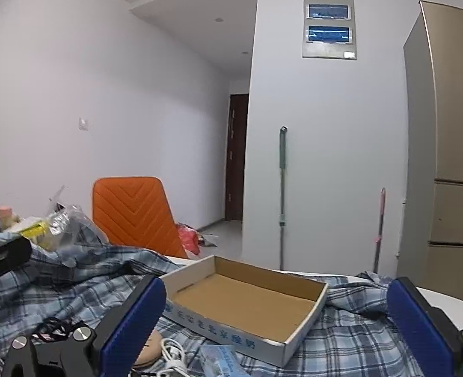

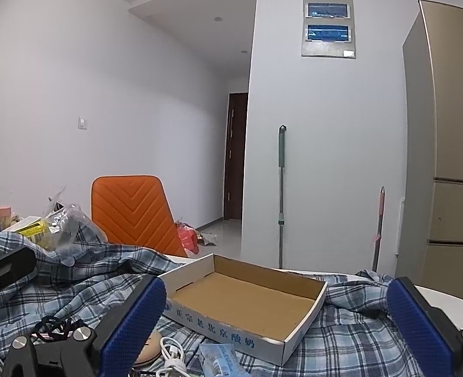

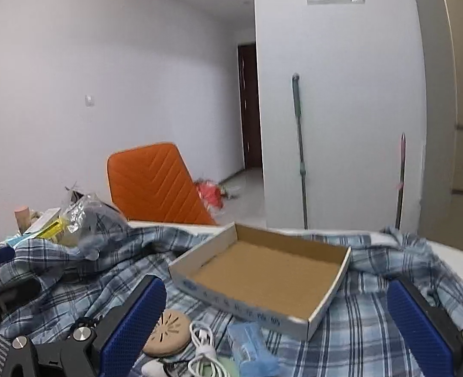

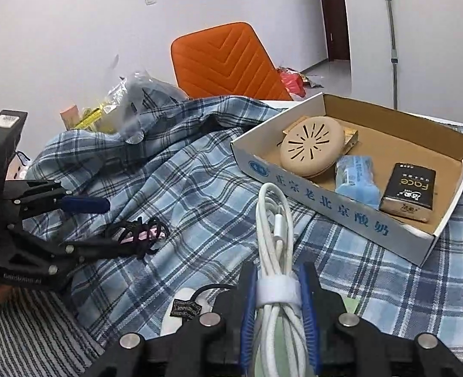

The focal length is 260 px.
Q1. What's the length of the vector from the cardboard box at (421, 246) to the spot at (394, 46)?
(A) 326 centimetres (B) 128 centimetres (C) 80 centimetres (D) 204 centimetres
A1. B

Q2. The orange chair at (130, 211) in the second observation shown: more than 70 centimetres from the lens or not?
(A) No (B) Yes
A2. B

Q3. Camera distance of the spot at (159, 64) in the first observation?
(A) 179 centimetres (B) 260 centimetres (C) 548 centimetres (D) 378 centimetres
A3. B

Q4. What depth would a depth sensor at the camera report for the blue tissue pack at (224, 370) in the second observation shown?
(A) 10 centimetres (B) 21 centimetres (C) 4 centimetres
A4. B

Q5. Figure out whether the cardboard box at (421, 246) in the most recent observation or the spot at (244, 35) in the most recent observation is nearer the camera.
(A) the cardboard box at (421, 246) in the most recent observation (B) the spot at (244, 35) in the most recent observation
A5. A

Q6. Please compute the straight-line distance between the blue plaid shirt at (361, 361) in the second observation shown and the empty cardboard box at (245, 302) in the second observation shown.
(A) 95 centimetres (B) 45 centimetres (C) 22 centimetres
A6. C

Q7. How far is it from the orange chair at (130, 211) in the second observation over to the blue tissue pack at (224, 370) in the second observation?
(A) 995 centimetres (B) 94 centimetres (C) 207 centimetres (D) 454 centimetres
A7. B

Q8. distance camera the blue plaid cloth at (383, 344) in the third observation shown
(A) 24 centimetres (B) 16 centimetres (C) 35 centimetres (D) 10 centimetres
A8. A

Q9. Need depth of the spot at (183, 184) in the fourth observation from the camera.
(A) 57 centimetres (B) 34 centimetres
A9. B

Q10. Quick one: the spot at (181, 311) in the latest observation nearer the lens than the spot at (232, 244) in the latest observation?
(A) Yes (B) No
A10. A

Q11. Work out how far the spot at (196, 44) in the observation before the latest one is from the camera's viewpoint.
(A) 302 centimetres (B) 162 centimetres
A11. A

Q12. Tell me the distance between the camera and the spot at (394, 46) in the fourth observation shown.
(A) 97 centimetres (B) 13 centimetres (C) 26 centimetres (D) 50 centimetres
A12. A

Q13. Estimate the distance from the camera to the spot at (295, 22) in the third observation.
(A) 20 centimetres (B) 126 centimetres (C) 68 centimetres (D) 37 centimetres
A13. B

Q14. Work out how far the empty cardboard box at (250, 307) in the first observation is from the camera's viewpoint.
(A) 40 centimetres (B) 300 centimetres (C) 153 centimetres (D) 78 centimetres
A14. A

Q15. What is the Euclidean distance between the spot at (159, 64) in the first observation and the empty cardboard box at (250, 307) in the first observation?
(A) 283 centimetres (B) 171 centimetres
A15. A

